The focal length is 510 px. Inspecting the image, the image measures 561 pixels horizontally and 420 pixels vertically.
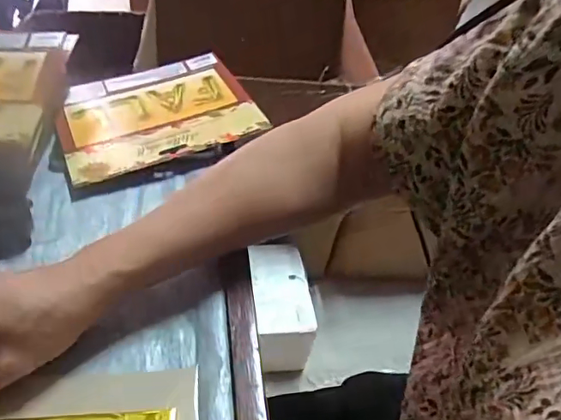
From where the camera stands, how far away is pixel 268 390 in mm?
1093

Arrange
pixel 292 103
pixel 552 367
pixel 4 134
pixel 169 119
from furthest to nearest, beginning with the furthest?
pixel 292 103 → pixel 169 119 → pixel 4 134 → pixel 552 367

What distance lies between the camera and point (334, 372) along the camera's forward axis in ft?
3.777

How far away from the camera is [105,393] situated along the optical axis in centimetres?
31.2

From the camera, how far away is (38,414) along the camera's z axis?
301 millimetres

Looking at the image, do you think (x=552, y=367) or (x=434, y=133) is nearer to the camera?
(x=552, y=367)

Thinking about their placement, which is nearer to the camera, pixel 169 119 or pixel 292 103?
pixel 169 119

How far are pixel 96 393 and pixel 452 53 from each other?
301mm

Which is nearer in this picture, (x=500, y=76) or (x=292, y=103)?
(x=500, y=76)

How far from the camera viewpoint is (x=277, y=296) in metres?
1.094

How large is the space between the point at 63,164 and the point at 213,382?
264 mm

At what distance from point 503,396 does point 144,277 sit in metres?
0.216

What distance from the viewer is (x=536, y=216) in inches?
11.97

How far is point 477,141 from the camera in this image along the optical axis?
0.987 ft

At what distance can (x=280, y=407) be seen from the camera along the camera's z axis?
1.733ft

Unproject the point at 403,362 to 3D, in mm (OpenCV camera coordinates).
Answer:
(268, 351, 1199)

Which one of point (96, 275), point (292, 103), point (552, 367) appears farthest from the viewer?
point (292, 103)

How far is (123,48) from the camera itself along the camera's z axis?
1.428 metres

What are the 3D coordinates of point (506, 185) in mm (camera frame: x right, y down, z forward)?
(118, -12, 301)

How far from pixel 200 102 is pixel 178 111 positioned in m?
0.024

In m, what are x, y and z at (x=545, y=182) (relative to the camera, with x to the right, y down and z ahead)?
(0.131, -0.013, 0.286)

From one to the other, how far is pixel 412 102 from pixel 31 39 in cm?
39.2

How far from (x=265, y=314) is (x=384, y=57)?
0.743 meters
